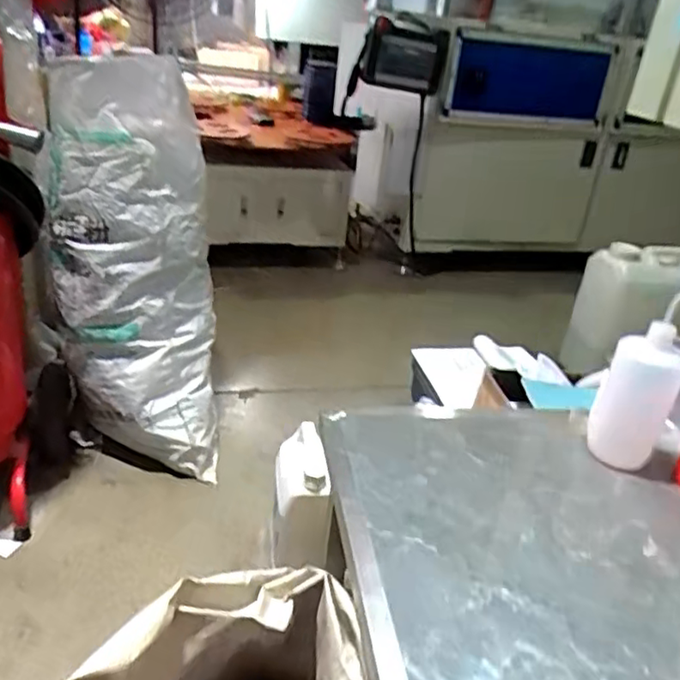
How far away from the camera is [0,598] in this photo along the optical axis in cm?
108.2

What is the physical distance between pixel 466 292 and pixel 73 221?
1742 millimetres

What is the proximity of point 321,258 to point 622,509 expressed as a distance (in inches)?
79.65

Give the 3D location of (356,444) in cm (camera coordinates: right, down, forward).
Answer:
(2.3, 14.2, 85.6)

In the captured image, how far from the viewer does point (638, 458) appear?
0.884 metres

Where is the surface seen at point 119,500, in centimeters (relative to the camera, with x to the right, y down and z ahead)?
(-47.6, 34.8, 135.8)

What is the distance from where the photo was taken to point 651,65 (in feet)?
3.993

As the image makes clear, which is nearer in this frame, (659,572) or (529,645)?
(529,645)

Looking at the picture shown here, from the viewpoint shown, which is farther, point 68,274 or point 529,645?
point 68,274

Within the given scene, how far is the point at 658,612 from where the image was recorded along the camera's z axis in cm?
66.5

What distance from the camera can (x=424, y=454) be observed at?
83.6cm

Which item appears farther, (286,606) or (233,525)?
(233,525)

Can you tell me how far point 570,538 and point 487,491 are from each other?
11.6 centimetres

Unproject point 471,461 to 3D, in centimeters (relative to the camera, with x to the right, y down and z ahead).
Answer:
(18.4, 16.9, 87.5)

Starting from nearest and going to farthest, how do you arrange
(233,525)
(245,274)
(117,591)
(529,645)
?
(529,645), (117,591), (233,525), (245,274)

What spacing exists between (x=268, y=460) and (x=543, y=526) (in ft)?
2.888

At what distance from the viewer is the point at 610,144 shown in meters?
2.335

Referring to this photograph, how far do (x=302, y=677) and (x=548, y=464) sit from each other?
44.2 cm

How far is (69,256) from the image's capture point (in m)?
1.300

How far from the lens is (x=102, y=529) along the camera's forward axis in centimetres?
128.5

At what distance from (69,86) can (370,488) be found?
3.320 feet

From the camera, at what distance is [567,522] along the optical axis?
2.556ft

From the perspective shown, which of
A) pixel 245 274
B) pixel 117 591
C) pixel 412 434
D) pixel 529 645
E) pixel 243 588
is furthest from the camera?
pixel 245 274
